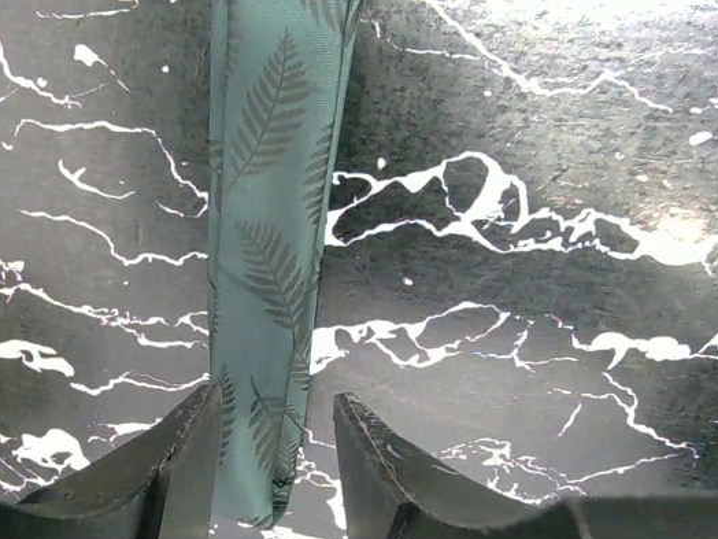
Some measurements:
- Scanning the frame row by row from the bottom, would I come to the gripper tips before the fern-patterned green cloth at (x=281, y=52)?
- yes
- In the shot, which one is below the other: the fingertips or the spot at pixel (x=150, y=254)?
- the fingertips
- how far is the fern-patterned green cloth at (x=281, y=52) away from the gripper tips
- 3.7 inches
